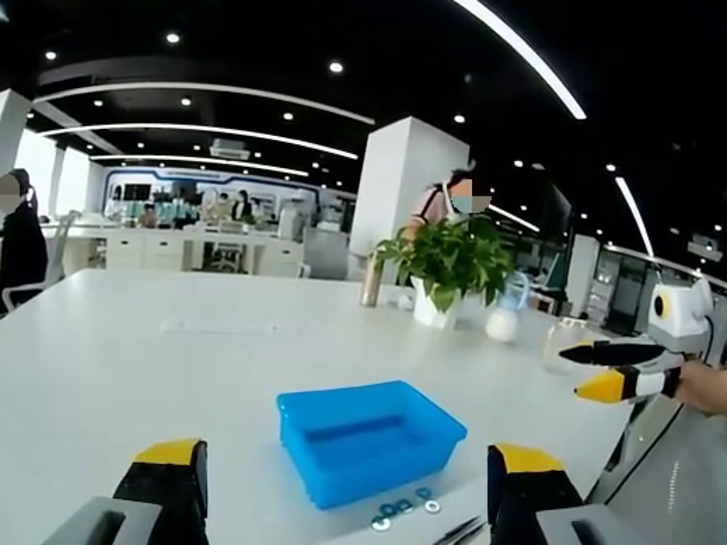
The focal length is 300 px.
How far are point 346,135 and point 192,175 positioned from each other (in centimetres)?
286.8

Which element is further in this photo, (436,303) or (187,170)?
(187,170)

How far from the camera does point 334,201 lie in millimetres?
5275

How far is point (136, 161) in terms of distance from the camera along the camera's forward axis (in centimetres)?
418.6

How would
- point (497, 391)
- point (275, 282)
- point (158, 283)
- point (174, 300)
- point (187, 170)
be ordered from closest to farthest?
point (497, 391)
point (174, 300)
point (158, 283)
point (275, 282)
point (187, 170)

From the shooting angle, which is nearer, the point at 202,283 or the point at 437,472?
the point at 437,472

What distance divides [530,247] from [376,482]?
5.506 metres

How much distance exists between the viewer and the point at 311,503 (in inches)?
7.81

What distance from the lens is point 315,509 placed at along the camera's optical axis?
0.633 feet

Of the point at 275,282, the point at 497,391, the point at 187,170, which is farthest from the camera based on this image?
the point at 187,170

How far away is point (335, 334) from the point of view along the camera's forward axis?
2.118 feet

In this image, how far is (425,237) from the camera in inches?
31.16

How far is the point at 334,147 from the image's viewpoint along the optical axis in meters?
4.687

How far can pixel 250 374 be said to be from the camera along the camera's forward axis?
402mm

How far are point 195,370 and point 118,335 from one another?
0.204 metres

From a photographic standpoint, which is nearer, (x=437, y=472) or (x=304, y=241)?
(x=437, y=472)

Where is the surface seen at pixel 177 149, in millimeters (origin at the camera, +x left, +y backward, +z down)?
(3415, -4391, -2413)

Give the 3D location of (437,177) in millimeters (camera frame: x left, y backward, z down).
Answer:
(-838, -3155, -1085)

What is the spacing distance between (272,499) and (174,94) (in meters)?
4.380

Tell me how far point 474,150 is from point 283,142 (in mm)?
3052

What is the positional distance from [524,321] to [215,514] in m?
1.305

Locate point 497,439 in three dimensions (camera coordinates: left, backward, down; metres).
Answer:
(-0.190, -0.330, 0.224)

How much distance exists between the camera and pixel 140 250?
2.009 metres
